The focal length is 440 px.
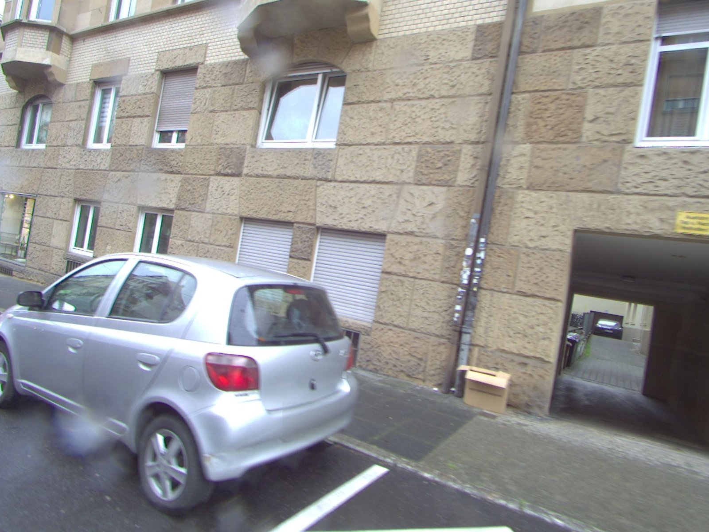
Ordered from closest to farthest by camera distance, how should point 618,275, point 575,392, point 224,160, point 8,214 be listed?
point 224,160 < point 618,275 < point 575,392 < point 8,214

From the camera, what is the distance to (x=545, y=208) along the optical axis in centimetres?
582

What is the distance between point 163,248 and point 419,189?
7.98m

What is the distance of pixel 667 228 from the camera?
16.9 ft

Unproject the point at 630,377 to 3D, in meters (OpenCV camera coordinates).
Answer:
(9.87, 3.84, 15.57)

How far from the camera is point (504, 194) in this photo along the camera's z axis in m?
6.14

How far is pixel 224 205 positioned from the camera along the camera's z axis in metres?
8.92

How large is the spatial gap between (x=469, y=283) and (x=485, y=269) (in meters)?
0.30

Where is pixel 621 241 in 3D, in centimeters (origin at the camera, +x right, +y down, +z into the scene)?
(367, -32, 605)

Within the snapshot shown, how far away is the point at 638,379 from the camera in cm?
1546

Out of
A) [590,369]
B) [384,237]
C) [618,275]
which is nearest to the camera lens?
[384,237]

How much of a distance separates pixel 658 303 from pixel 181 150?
1353cm

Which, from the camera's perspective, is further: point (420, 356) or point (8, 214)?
point (8, 214)

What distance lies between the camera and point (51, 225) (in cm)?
1238

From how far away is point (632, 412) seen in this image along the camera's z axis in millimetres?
9126

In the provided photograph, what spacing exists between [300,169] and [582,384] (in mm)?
10453

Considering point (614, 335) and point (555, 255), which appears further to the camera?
point (614, 335)

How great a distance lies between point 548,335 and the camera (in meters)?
5.63

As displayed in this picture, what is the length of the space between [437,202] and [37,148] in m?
13.4

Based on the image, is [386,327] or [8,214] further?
[8,214]

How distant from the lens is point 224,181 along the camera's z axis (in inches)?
353

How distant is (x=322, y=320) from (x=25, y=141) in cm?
1533

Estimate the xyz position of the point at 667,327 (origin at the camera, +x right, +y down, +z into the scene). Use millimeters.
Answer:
(9037, 1703, 12617)
